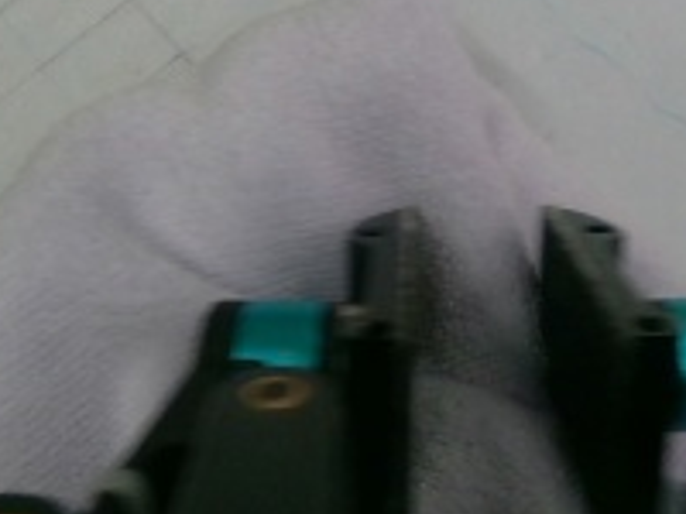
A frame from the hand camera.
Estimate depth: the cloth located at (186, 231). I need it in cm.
11.4
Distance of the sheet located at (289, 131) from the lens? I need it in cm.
11.7
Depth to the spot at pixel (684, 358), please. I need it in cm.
7.3
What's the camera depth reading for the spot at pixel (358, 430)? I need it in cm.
7.9
